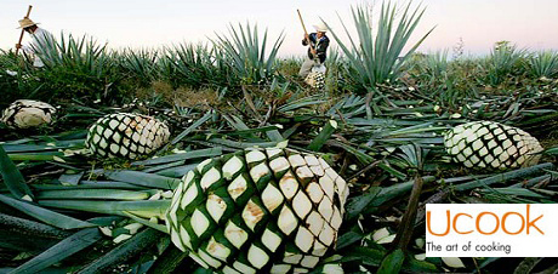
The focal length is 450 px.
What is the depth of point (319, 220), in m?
1.78
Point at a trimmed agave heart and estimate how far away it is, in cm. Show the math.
Pixel: (491, 146)
Edges: (444, 141), (541, 150)
Size in pixels = √((541 - 444)² + (150 - 141)²) = 97 px
Real size ≈ 56.5 cm
Depth = focal length × real size / size in pixels = 450 × 56.5 / 97 = 262.1 cm
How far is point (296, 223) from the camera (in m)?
1.75
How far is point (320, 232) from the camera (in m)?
1.78
